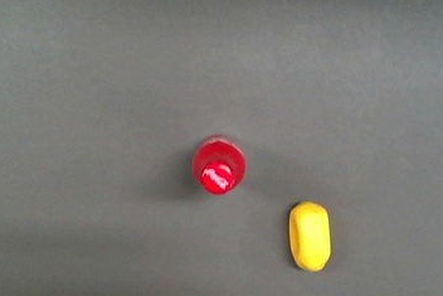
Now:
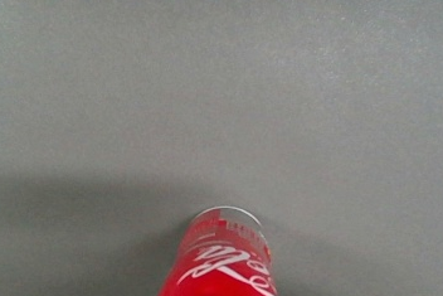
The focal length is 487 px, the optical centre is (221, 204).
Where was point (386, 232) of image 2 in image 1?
[300, 147]
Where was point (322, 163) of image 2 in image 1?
[266, 112]
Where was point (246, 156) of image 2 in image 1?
[228, 109]
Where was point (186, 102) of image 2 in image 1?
[198, 82]
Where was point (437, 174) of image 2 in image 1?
[324, 117]
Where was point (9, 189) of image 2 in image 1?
[107, 129]
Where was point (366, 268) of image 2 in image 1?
[291, 167]
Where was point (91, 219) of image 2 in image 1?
[149, 144]
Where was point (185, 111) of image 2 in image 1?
[197, 87]
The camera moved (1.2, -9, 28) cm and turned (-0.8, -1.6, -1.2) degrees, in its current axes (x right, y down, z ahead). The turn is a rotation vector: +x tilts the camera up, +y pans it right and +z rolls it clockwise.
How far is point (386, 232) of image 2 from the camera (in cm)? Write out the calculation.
Same point in image 1: (300, 147)
Lens distortion: small
Corrected for the turn = (300, 147) rotated by (0.8, 1.6, 1.2) degrees = (315, 142)
Parallax in y = 142 − 232 = -90 px
Pixels from centre = 142 − 204 = -62 px
Depth = (focal length × move down − pixels from centre × move ahead) ÷ parallax = (487 × (-9) − (-62) × 28) ÷ (-90) = (-4383 − (-1736)) ÷ (-90) = -2647 ÷ (-90) = 29.4 cm
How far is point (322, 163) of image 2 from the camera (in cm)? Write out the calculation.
Same point in image 1: (266, 112)
Lens distortion: small
Corrected for the turn = (266, 112) rotated by (0.8, 1.6, 1.2) degrees = (282, 106)
Parallax in y = 106 − 163 = -57 px
Pixels from centre = 106 − 204 = -98 px
Depth = (focal length × move down − pixels from centre × move ahead) ÷ parallax = (487 × (-9) − (-98) × 28) ÷ (-57) = (-4383 − (-2744)) ÷ (-57) = -1639 ÷ (-57) = 28.8 cm
